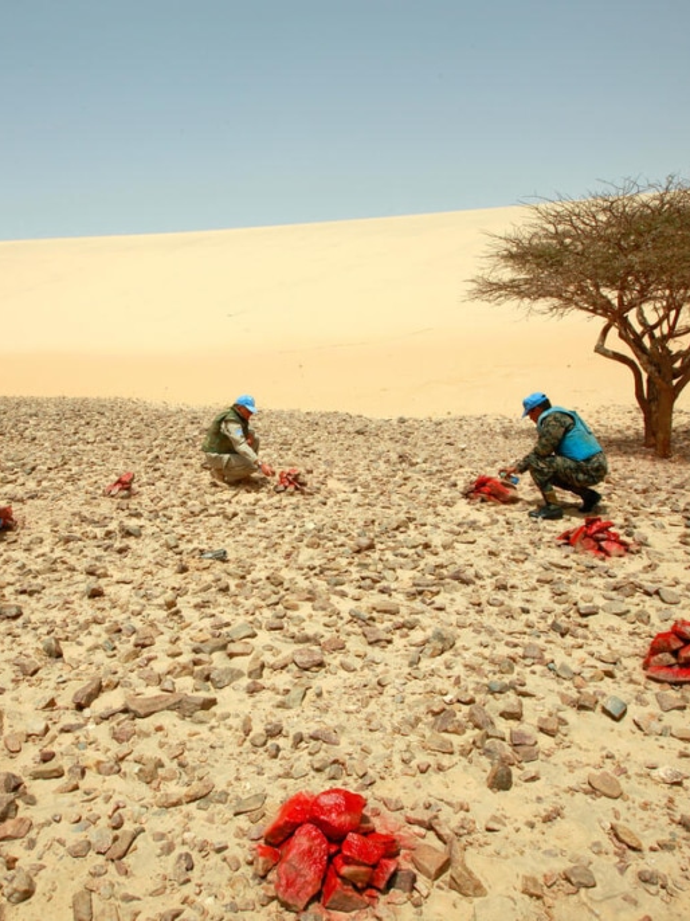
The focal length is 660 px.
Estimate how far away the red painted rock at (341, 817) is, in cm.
267.2
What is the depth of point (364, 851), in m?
2.584
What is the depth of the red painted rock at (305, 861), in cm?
255.1
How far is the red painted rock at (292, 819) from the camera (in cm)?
269.3
